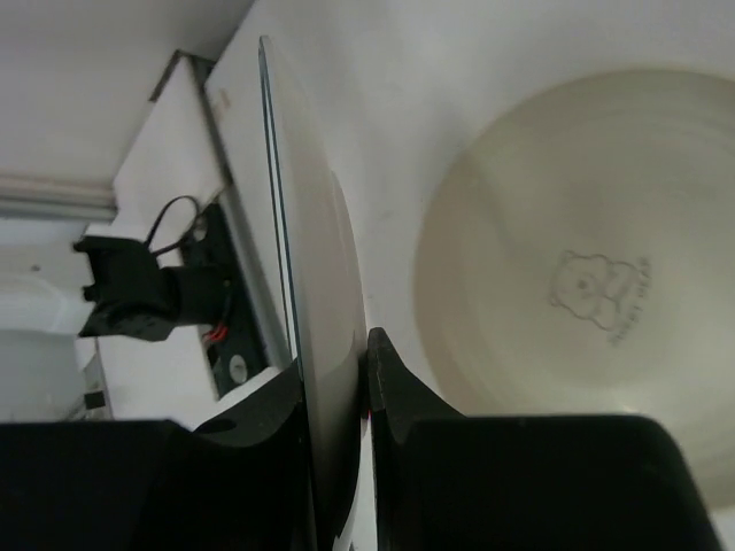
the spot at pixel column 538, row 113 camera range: 231 mm
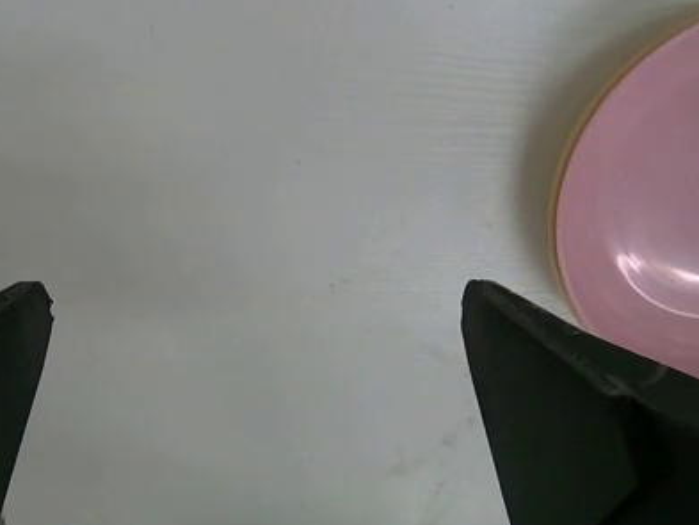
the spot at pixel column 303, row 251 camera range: 376 mm
